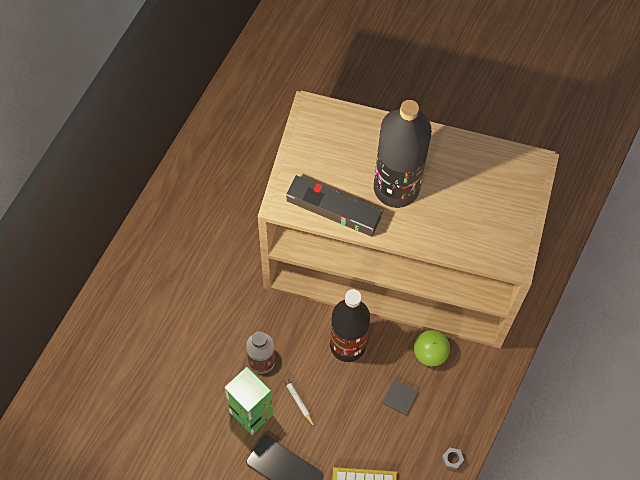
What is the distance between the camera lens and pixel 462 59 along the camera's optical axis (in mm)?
2917

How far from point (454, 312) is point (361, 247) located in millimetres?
286

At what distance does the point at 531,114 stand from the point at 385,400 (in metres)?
0.76

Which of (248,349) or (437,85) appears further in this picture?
(437,85)

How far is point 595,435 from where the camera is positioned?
3.54 metres

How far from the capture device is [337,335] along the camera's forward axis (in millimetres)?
2500

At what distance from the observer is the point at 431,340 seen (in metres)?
2.58

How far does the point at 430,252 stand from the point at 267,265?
1.308 feet

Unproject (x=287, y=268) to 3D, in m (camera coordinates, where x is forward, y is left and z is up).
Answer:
(2.697, 0.070, -0.061)

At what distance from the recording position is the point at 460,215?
2.34 meters

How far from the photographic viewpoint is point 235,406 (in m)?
2.47

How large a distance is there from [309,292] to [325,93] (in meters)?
0.49

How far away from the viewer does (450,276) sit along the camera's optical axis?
249.5 centimetres

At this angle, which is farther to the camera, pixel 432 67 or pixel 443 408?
pixel 432 67

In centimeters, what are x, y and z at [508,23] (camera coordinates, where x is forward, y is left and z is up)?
(295.5, -44.4, 51.0)

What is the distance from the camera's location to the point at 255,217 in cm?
275.8

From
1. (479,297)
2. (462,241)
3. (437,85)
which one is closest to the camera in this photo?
(462,241)
